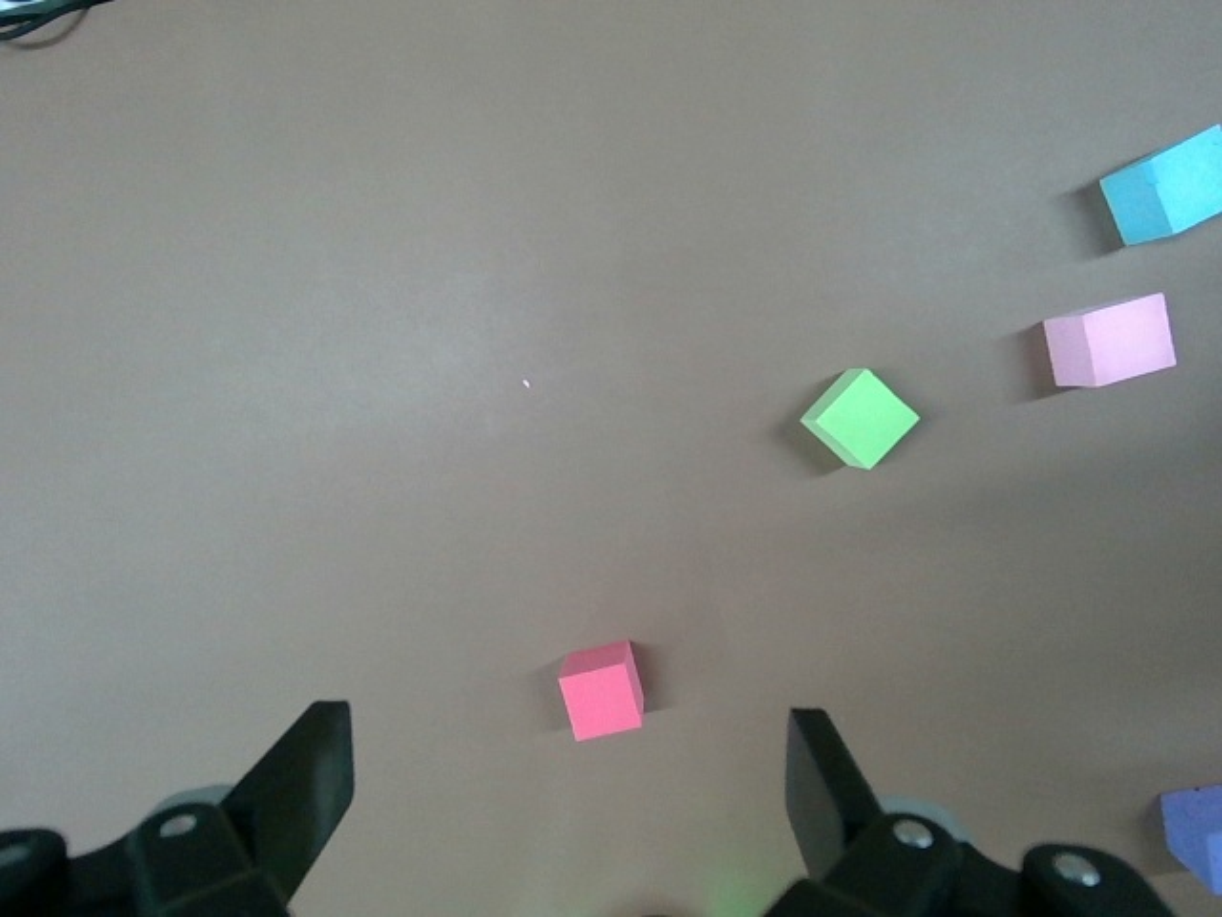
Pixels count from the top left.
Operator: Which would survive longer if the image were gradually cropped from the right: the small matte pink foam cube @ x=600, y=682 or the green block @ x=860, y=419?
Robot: The small matte pink foam cube.
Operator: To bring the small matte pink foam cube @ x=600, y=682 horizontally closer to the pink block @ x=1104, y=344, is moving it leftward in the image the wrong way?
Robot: Yes.
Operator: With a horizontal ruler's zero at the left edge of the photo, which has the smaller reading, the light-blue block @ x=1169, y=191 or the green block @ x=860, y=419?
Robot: The green block.
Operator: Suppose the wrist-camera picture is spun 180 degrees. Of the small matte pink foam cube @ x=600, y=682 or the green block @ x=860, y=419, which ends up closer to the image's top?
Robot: The small matte pink foam cube.
